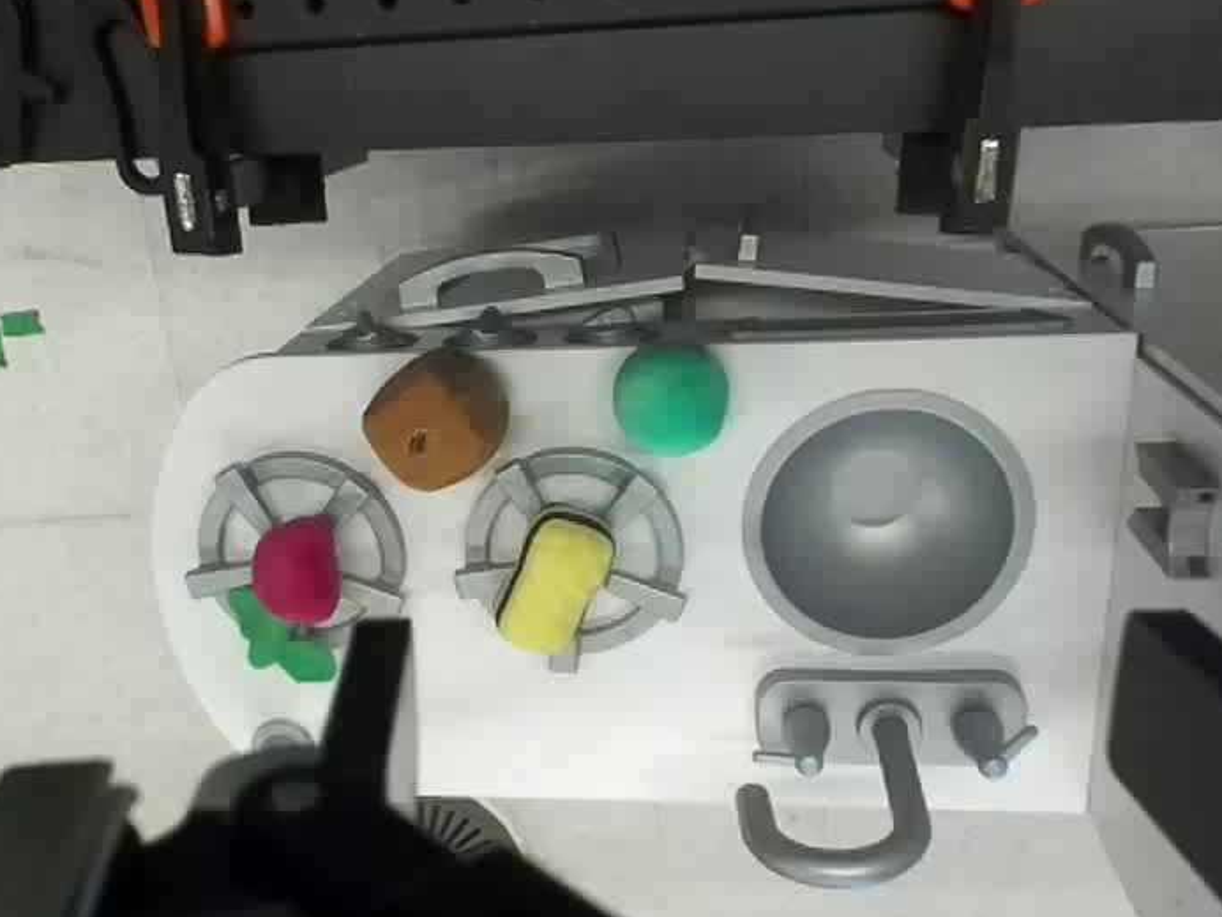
how far away is the green ball from the camera in this shot
(Unit: cm) Just the number.
70.7

Planning a pinch grasp on the green ball: how wide is it? (Unit: cm) Just the number.
6.2

